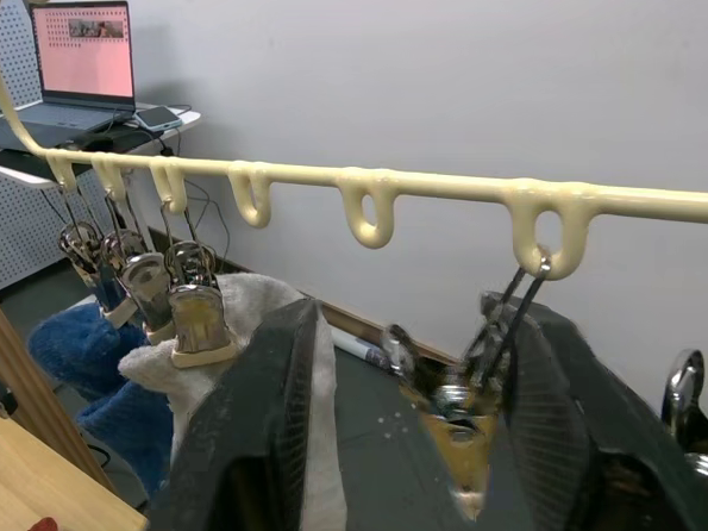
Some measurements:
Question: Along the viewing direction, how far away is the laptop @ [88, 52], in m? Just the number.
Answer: 1.093

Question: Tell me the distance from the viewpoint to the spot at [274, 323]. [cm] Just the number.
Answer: 8.7

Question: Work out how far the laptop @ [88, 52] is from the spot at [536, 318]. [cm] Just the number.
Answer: 130.9

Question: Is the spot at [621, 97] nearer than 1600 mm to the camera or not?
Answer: yes

